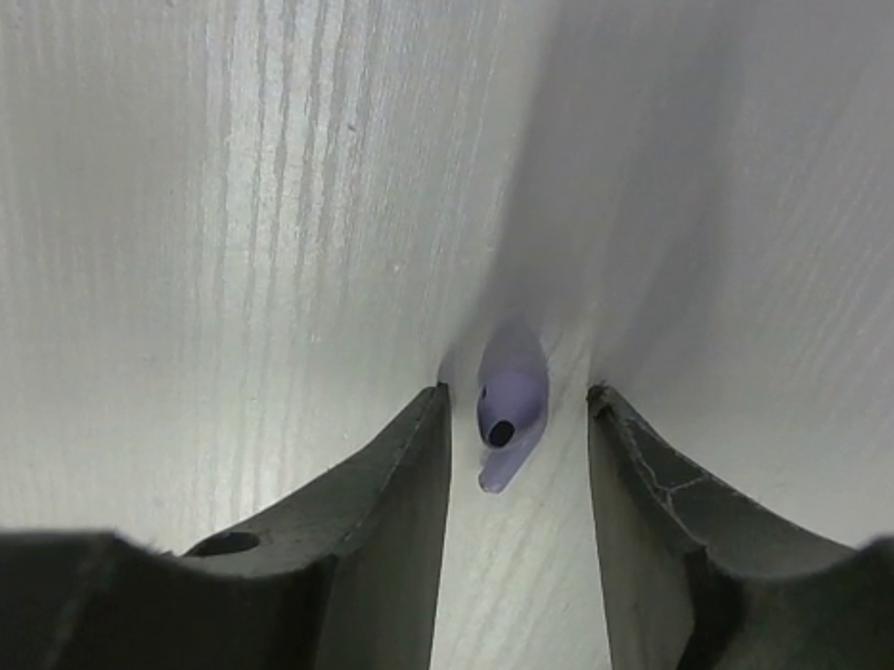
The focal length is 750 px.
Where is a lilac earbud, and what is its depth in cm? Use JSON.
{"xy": [514, 399], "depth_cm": 14.8}
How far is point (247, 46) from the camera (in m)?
0.119
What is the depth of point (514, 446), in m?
0.153
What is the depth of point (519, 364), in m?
0.147
